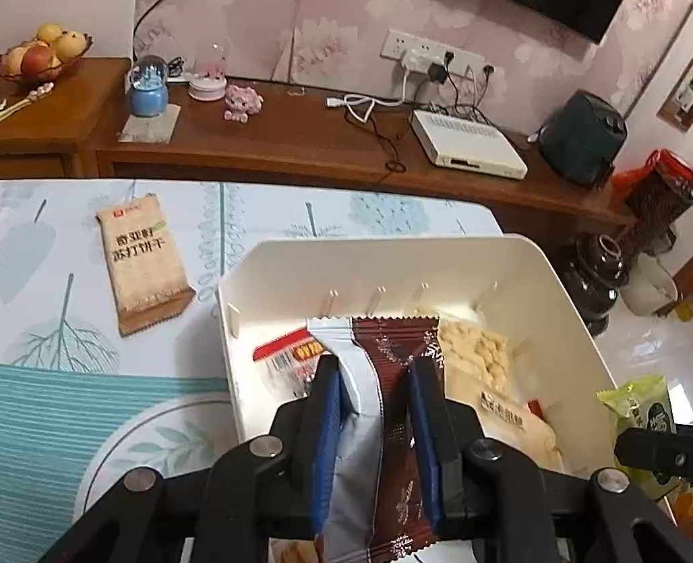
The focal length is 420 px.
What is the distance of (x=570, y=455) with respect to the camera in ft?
0.88

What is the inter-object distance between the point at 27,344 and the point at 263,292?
190mm

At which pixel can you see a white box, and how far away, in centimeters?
[470, 142], 112.5 centimeters

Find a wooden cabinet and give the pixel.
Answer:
[305,145]

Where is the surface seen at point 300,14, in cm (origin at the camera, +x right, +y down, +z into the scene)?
(-13.8, -74.1, 98.3)

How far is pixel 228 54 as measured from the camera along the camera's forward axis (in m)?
1.04

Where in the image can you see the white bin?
(264,274)

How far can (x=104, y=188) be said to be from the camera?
0.35 meters

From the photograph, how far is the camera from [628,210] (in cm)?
132.7

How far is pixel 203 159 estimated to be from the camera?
34.53 inches

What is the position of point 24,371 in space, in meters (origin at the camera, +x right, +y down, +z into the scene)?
(-0.233, 0.067, 0.228)

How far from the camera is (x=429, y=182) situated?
1033 mm

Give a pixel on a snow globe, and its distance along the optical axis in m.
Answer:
[147,85], 0.845 m

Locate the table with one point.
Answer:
(1, 348)

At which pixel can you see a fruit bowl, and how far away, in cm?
(42, 58), 63.0 cm

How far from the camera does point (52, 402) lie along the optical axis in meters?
0.22

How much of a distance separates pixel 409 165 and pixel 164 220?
81.7cm

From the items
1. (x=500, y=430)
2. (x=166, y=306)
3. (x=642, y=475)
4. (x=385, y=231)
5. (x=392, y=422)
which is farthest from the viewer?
(x=385, y=231)

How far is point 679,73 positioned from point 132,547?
6.156ft

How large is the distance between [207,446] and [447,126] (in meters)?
1.14

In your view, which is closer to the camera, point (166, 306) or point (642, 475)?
point (642, 475)

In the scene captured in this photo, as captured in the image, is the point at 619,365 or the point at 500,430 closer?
the point at 500,430

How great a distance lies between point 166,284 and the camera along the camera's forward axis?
11.50 inches
